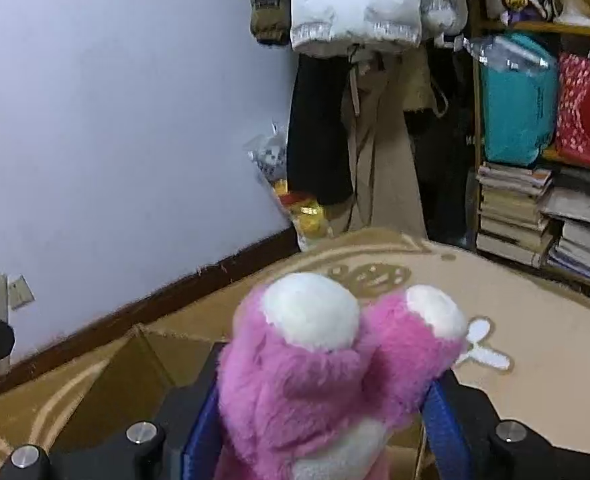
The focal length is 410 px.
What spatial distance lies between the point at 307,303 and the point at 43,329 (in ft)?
4.359

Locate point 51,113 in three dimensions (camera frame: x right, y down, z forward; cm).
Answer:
(-67.2, -34.2, 95.4)

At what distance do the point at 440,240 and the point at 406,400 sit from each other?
122.8 cm

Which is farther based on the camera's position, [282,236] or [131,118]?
[282,236]

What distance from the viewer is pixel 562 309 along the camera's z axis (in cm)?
41.7

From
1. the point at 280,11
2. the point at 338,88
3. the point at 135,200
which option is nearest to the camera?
the point at 280,11

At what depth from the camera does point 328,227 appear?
4.231 ft

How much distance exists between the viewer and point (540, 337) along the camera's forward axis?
0.387m

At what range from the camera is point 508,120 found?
0.884 m

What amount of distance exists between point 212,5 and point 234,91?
0.946 ft

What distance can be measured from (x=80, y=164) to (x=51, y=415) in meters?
0.829

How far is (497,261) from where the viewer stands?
1124 millimetres

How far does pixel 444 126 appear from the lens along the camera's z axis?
3.709ft

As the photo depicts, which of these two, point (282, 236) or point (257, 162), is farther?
point (282, 236)

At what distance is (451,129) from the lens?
113.0cm

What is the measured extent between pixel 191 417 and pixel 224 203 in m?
1.288

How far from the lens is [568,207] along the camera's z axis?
90.6 cm

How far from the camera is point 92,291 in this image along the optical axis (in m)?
1.178

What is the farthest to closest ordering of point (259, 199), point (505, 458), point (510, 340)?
point (259, 199) > point (510, 340) > point (505, 458)

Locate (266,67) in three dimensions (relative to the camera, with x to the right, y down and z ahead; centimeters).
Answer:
(-9.9, -55.7, 125.9)

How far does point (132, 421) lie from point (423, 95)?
1061mm

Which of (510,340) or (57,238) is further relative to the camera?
(57,238)

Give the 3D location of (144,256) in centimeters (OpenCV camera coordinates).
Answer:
(-47.6, 5.1, 124.7)
